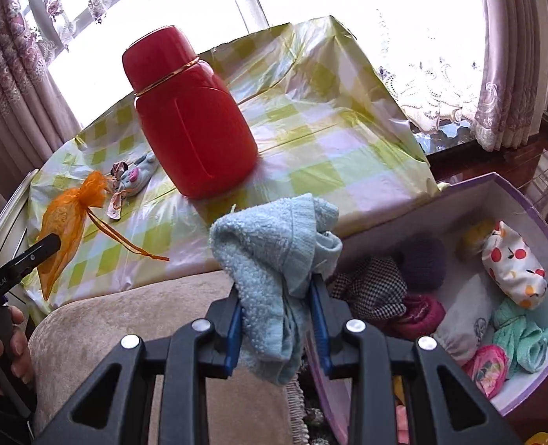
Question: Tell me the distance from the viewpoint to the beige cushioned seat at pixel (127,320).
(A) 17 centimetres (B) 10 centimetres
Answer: A

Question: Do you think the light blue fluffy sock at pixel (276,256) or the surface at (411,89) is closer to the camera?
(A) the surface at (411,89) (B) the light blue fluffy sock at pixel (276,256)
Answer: B

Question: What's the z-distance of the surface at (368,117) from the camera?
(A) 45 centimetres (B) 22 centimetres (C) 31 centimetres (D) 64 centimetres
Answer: C

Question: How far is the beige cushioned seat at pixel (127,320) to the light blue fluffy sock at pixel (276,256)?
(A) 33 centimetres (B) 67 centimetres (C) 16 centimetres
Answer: C

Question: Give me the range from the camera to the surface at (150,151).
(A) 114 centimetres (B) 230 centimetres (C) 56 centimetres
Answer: C

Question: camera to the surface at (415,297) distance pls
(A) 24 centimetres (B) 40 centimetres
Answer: A

